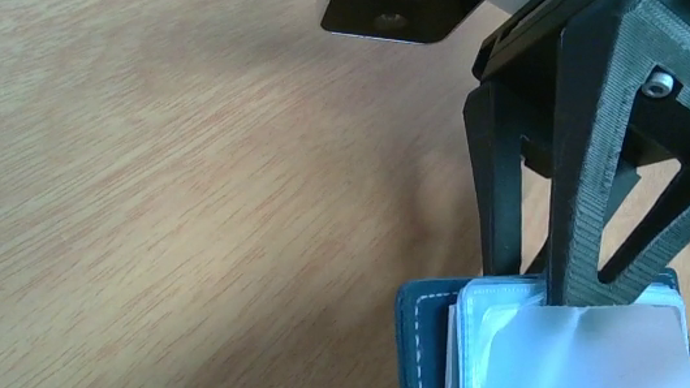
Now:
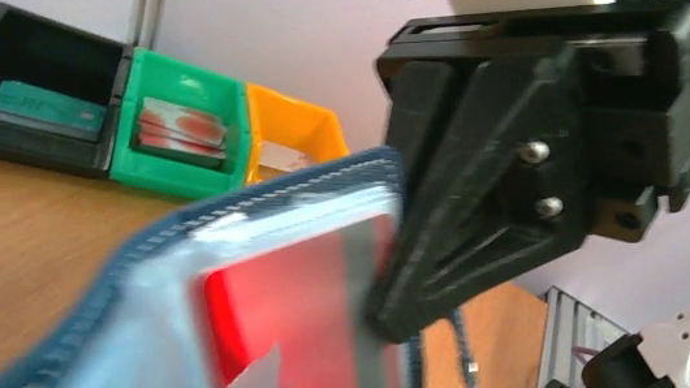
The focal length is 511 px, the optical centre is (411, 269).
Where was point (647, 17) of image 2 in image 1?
moved
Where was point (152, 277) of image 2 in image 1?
moved
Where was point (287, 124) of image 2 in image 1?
out of view
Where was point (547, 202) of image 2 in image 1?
moved
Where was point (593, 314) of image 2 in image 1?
out of view
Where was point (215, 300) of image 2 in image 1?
moved
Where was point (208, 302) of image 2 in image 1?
moved
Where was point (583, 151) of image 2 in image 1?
moved
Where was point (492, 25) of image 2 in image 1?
moved
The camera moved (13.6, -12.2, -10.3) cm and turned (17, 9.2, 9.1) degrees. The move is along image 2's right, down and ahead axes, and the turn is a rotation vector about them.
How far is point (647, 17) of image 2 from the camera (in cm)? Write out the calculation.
In image 1: it moved, so can't triangulate
Depth ≈ 12.8 cm
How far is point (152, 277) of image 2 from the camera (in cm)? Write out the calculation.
In image 1: it moved, so can't triangulate
Depth ≈ 8.9 cm
